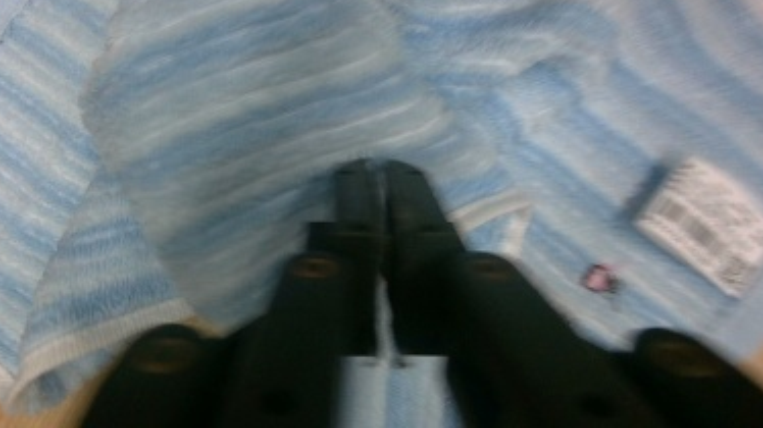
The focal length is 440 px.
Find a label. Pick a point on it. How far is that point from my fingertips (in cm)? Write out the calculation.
Where the fingertips would meet: at (372, 213), depth ≈ 11.4 cm
Label: at (708, 225), depth ≈ 13.8 cm
Ahead = object depth − fingertip depth = 13.8 − 11.4 = 2.4 cm
Right of the fingertips ≈ 10.8 cm
Down from the fingertips ≈ 0.6 cm
Total distance = √(ahead² + right² + down²) = √(2.4² + 10.8² + 0.6²) = 11.1 cm
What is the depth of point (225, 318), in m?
0.129
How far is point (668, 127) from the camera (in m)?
0.140
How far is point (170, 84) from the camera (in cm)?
13.4
